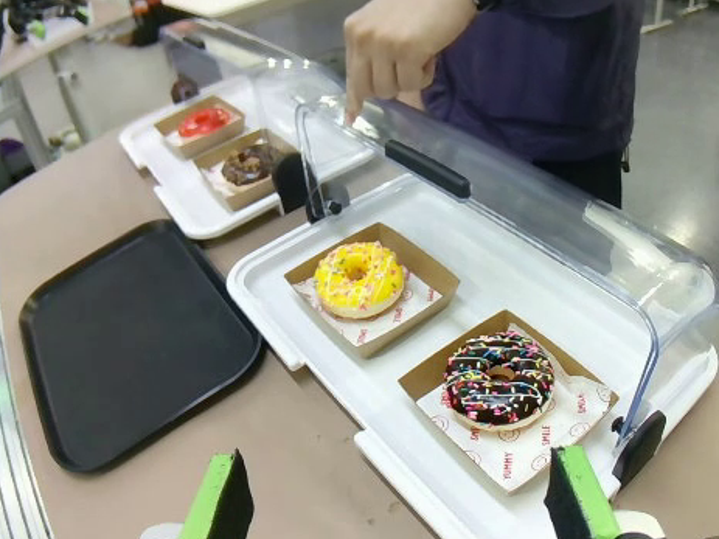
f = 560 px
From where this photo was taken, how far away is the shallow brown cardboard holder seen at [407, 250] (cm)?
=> 60.6
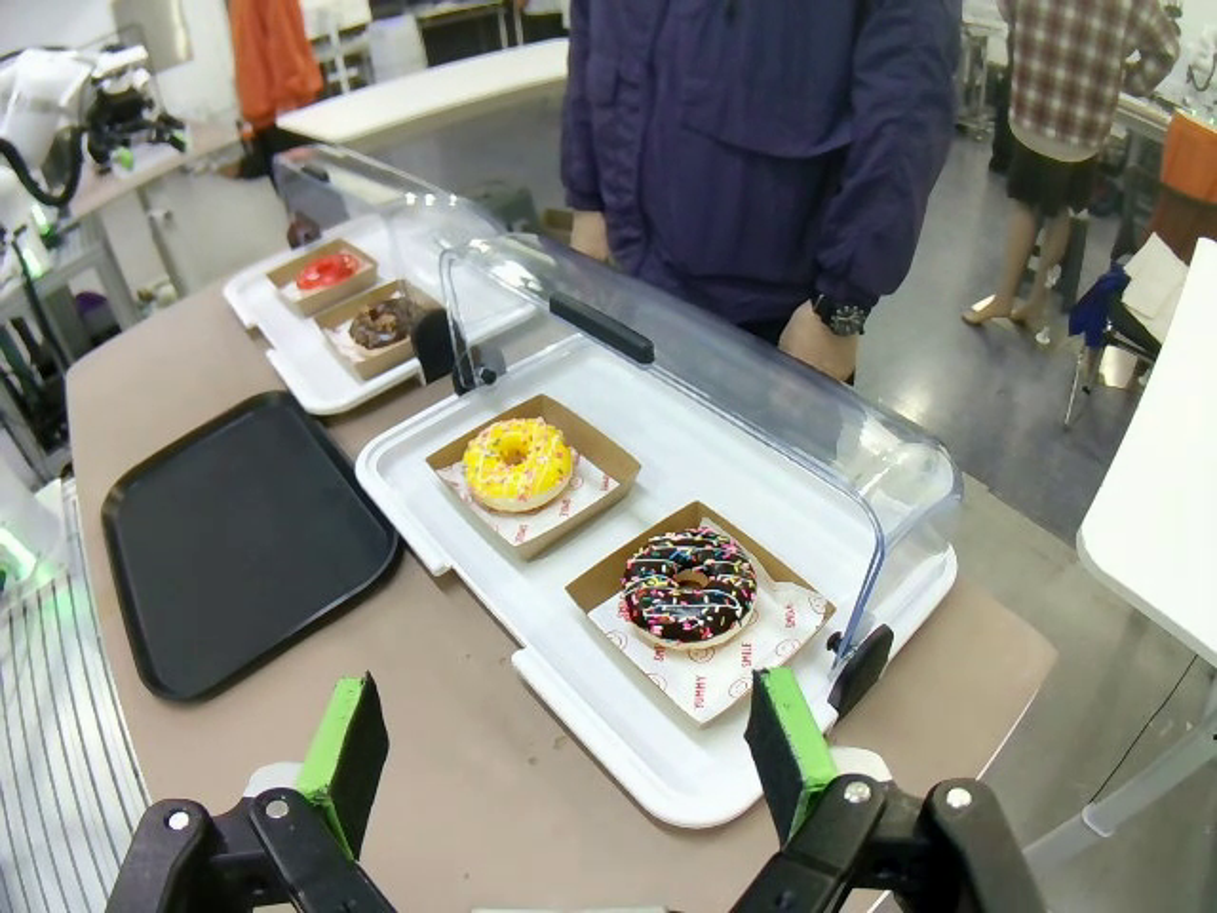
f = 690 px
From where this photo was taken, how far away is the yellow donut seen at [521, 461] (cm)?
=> 57.4
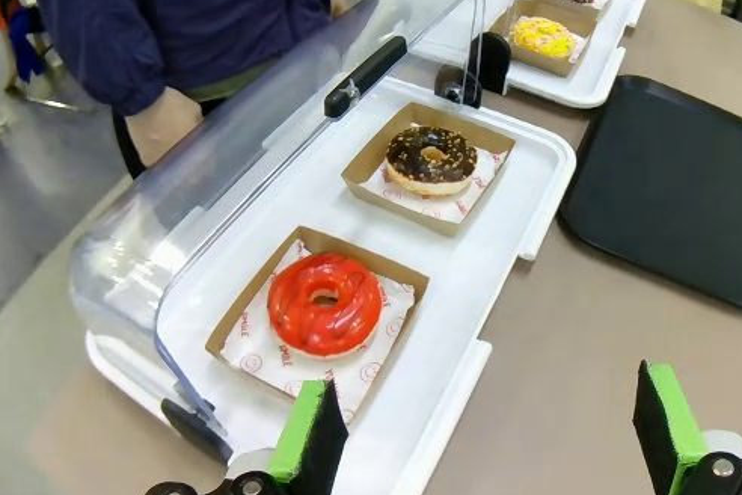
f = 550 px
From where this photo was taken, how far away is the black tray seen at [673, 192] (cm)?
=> 59.7
